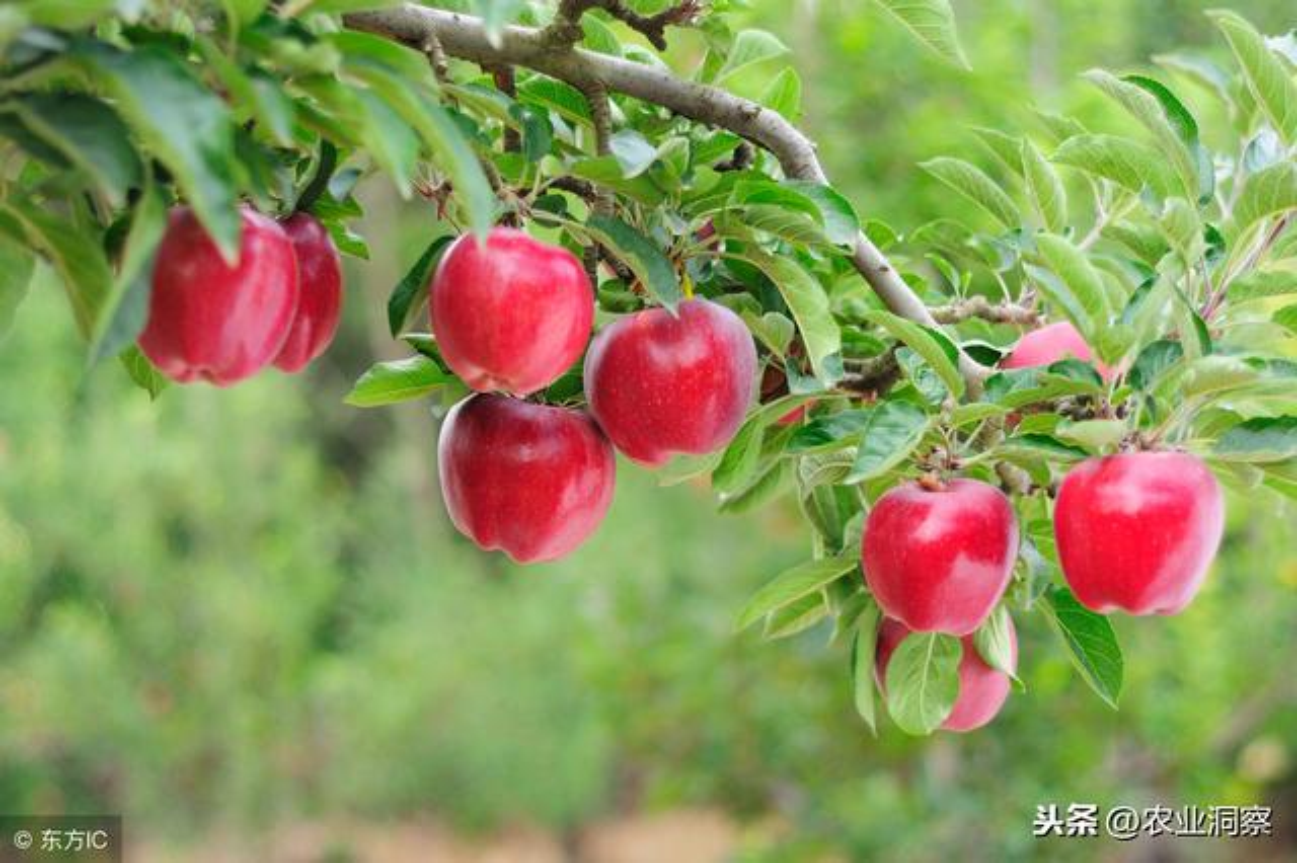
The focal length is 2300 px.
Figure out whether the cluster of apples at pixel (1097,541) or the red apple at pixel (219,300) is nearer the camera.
the red apple
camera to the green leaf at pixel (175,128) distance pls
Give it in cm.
87.3 cm
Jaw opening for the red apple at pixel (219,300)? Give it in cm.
8.0 cm
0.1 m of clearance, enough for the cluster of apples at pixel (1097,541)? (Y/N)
N
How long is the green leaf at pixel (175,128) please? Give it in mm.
95 mm
